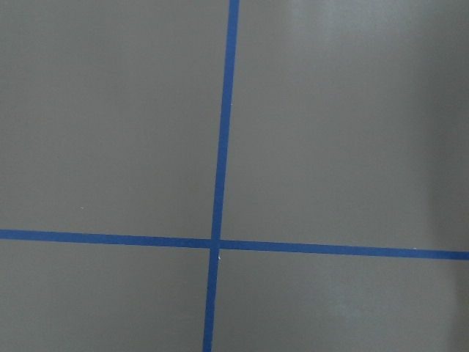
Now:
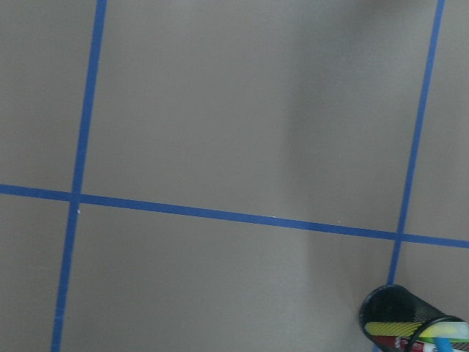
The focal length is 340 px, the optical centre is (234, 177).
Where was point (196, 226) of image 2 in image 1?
[336, 264]
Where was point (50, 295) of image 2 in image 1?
[196, 343]
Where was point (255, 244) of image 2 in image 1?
[398, 279]
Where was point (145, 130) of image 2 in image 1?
[280, 170]
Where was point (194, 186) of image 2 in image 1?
[332, 223]
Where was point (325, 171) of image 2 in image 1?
[468, 195]
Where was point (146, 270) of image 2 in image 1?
[287, 313]
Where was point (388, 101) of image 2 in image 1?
out of view
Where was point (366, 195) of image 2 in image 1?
out of view
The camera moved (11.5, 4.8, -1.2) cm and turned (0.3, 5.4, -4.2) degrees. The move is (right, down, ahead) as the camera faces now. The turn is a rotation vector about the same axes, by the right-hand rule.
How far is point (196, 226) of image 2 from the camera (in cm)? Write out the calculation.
Match in image 1: (336, 264)
Lens distortion: small
Corrected for the turn = (336, 264) rotated by (-0.3, -5.4, 4.2) degrees = (296, 270)
Parallax in x = 296 - 196 = 100 px
Pixels from centre = 296 - 234 = 62 px
Depth = (focal length * move right - pixels from centre * move ahead) / parallax = (340 * 11.5 - 62 * (-1.2)) / 100 = (3910 - (-74.4)) / 100 = 3984.4 / 100 = 39.8 cm
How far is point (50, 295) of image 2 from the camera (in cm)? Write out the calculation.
Match in image 1: (196, 343)
Lens distortion: small
Corrected for the turn = (196, 343) rotated by (-0.3, -5.4, 4.2) degrees = (151, 344)
Parallax in x = 151 - 50 = 101 px
Pixels from centre = 151 - 234 = -83 px
Depth = (focal length * move right - pixels from centre * move ahead) / parallax = (340 * 11.5 - (-83) * (-1.2)) / 101 = (3910 - 99.6) / 101 = 3810.4 / 101 = 37.7 cm
